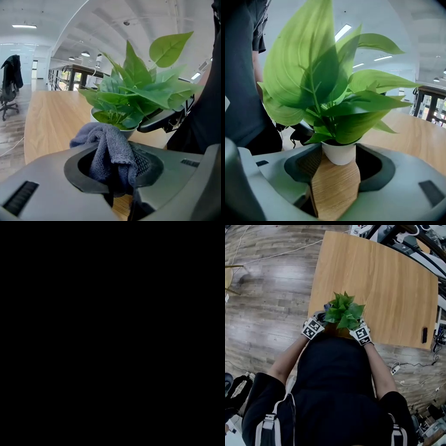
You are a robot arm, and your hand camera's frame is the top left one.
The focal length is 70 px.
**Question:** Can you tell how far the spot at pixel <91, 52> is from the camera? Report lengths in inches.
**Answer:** Approximately 171.4 inches

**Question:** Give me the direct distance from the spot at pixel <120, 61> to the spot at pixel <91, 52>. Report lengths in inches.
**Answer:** Approximately 104.8 inches

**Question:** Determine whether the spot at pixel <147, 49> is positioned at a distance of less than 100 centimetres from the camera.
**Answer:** No

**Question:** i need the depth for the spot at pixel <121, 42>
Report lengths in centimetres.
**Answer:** Approximately 327.5 centimetres

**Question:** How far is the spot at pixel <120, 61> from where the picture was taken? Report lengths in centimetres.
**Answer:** Approximately 552.7 centimetres

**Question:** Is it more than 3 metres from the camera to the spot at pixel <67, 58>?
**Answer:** Yes

